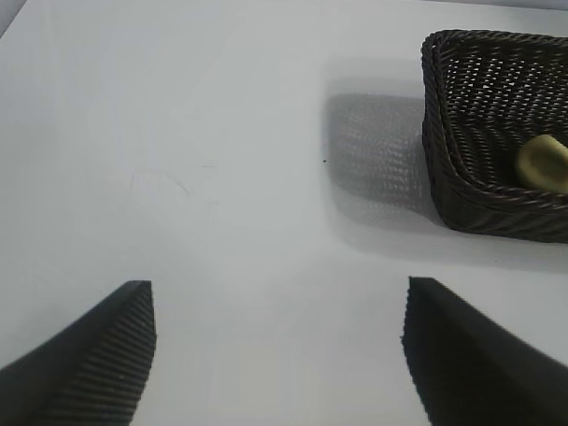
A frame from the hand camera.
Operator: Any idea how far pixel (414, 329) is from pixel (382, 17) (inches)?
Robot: 23.2
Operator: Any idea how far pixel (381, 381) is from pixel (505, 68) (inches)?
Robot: 12.6
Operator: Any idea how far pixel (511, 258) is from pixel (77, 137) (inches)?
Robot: 16.3
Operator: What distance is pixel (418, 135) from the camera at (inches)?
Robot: 19.8
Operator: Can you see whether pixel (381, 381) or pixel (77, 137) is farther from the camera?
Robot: pixel (77, 137)
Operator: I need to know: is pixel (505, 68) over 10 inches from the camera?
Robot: yes
